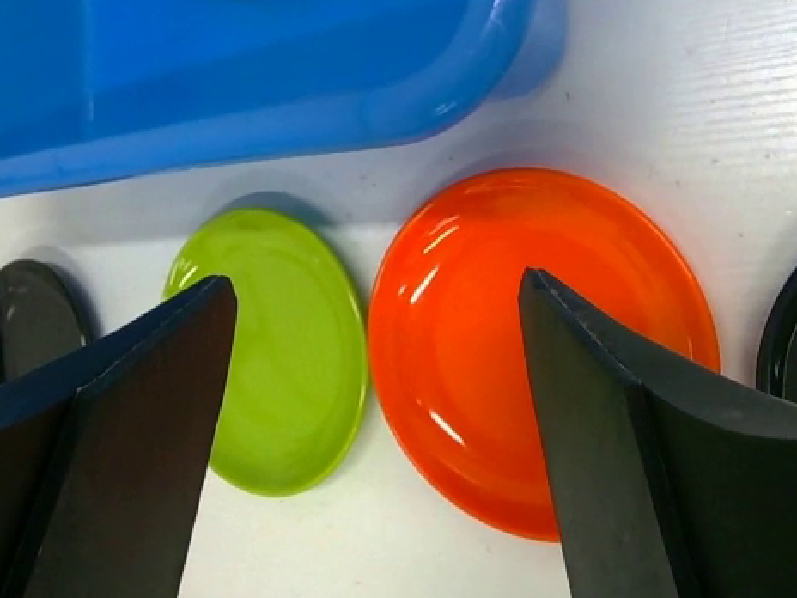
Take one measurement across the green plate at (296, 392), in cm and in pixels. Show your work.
Physical size ~ 14.6 cm
Opposite edges: (238, 210), (313, 485)
Apparent size = sqrt((313 - 238)**2 + (485 - 210)**2) = 285 px
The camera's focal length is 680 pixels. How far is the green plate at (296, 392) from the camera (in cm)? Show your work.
Depth = focal length * physical size / apparent size = 680 * 14.6 / 285 = 34.8 cm
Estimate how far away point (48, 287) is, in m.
0.465
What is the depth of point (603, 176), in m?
0.276
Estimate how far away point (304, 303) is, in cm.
35.1
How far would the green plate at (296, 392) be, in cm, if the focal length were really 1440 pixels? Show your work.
Depth = focal length * physical size / apparent size = 1440 * 14.6 / 285 = 73.8 cm
